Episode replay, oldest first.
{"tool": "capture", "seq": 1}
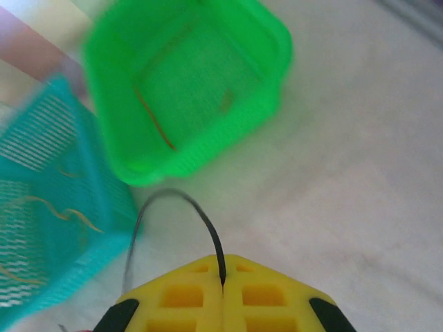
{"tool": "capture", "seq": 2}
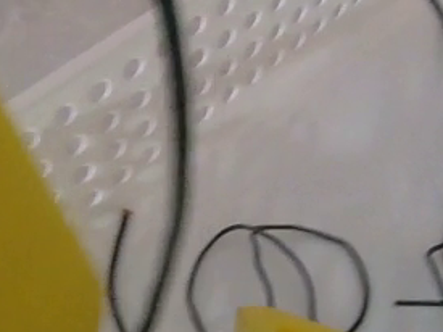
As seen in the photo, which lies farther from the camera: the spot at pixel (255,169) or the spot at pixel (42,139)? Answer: The spot at pixel (255,169)
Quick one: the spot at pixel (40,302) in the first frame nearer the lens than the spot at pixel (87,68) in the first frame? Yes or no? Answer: Yes
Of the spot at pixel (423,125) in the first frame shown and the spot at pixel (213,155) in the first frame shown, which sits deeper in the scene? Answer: The spot at pixel (213,155) in the first frame shown
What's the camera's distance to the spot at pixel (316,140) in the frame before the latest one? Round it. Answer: 34 cm
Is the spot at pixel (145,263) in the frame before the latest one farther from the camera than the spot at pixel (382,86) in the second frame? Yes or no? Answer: Yes
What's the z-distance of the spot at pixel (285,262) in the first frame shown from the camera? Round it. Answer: 31 cm
